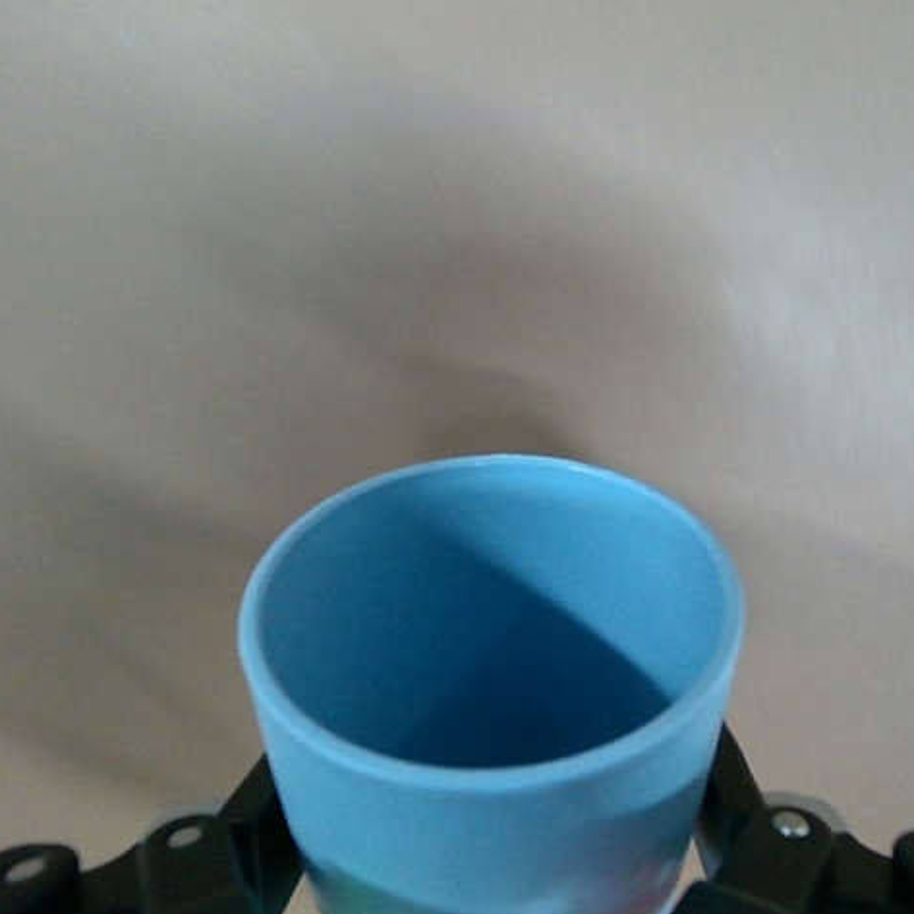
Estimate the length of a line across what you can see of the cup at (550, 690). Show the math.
Real size ≈ 6.6 cm
Endpoints: (252, 690), (727, 690)
Size in the image = 727 − 252 = 475 px
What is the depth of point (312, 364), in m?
0.212
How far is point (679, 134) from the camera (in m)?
0.186
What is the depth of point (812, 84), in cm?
18.0
